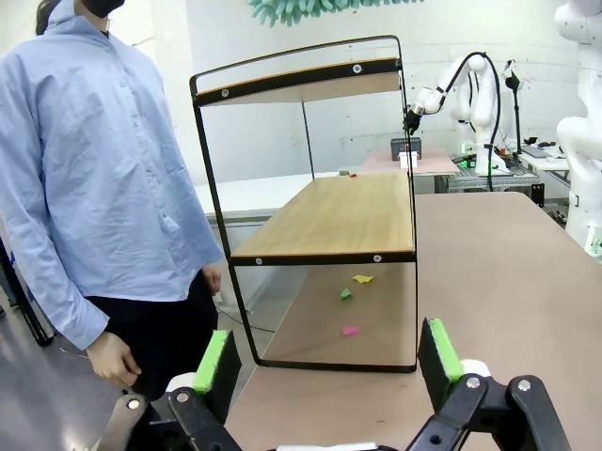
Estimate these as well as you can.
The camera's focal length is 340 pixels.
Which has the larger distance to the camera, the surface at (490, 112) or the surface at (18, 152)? The surface at (490, 112) is further away.
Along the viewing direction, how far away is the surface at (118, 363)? Estimated at 0.516 m.
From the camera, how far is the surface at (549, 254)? Looks like 0.559 m.
